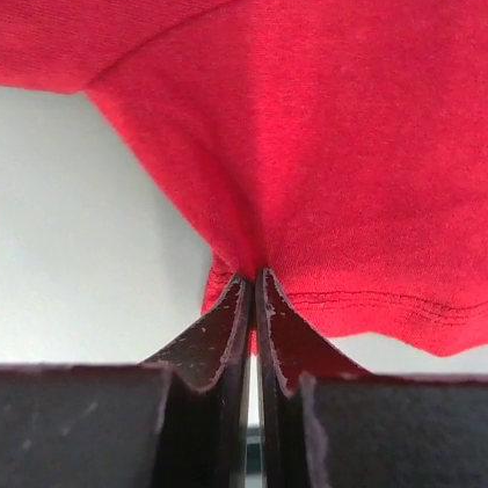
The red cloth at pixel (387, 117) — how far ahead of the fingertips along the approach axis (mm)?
27 mm

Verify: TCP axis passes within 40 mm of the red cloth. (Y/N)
N

